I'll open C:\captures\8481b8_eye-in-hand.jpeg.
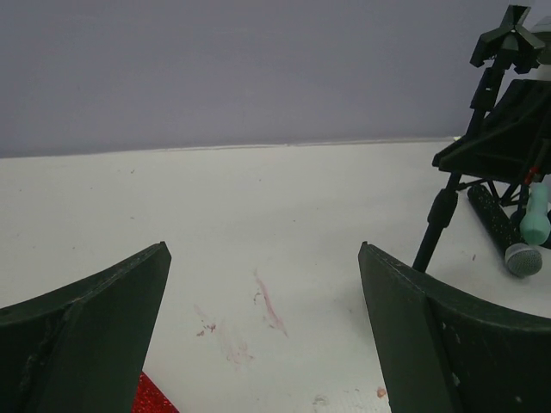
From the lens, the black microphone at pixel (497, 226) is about 24.0 inches away.
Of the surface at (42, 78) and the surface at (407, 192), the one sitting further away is the surface at (407, 192).
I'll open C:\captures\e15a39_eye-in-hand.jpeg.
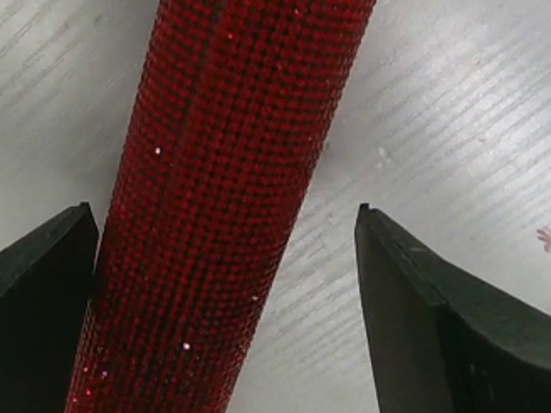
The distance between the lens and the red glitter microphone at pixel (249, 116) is 4.4 inches.
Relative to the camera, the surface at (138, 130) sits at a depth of 4.8 inches.
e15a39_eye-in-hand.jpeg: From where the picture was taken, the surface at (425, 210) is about 6.8 inches away.
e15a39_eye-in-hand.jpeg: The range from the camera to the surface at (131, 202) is 4.9 inches.
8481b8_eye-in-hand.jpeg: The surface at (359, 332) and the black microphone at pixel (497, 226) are 14.5 inches apart.
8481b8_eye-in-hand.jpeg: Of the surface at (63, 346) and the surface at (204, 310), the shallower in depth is the surface at (63, 346).
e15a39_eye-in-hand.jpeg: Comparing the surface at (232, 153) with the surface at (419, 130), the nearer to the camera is the surface at (232, 153).
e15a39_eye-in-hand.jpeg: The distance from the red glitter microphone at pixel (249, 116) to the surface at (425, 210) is 3.0 inches.
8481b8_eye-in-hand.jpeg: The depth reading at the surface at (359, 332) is 17.1 inches.
